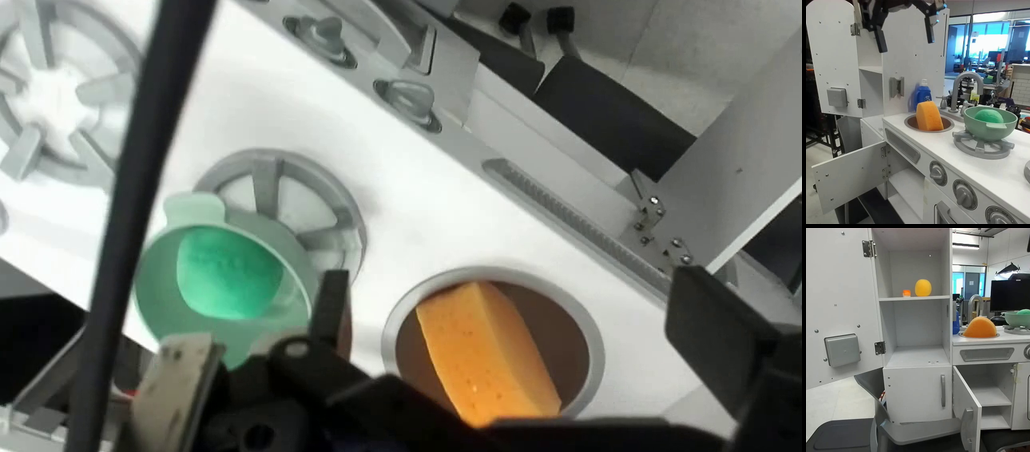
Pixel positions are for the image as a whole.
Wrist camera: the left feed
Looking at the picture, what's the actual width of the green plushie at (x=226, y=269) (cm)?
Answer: About 6.2 cm.
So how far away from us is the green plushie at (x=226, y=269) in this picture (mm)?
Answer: About 338 mm.
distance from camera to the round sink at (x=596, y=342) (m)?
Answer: About 0.418 m.
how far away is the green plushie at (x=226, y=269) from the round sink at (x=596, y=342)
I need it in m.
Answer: About 0.259 m.
